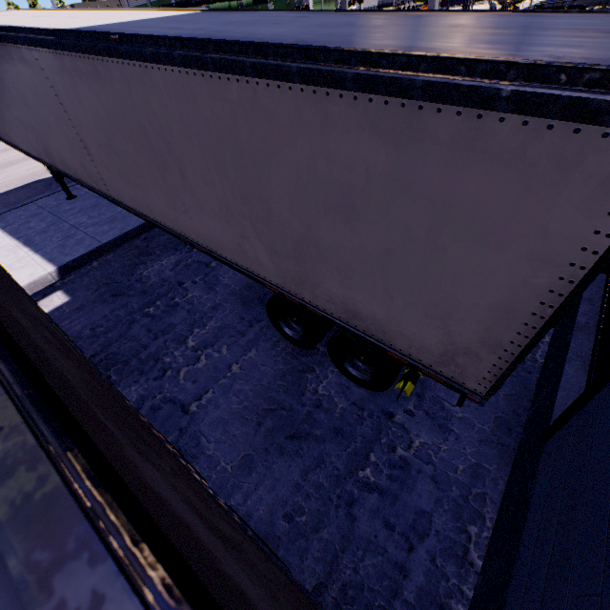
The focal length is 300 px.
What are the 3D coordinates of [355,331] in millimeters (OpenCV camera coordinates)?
(633, 331, 3855)

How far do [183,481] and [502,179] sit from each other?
98.2 inches

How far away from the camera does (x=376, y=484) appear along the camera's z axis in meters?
3.81

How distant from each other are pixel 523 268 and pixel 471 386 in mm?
1535

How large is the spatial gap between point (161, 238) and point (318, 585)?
7.77 m

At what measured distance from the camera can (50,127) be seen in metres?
6.24

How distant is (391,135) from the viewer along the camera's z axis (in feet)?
7.09

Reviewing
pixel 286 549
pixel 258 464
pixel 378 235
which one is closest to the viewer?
pixel 378 235

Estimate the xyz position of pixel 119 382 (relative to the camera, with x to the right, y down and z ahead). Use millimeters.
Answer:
(-3077, 1289, 5062)

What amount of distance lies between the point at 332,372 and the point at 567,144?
397 cm

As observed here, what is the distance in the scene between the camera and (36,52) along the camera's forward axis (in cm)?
469

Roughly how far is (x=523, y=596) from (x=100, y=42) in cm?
645

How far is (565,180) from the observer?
172 cm

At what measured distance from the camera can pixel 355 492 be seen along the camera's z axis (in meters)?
3.77

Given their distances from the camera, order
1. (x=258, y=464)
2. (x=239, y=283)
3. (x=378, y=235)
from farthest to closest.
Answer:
(x=239, y=283)
(x=258, y=464)
(x=378, y=235)

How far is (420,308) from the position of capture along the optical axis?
297 centimetres

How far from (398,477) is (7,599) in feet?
14.2

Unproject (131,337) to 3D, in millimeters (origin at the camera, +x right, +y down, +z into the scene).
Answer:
(-3261, 617, 5719)

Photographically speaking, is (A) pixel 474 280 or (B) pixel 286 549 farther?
(B) pixel 286 549

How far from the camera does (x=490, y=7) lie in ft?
105

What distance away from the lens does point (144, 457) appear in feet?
3.47

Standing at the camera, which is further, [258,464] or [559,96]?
[258,464]

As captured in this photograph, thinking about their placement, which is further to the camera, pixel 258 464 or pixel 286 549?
pixel 258 464
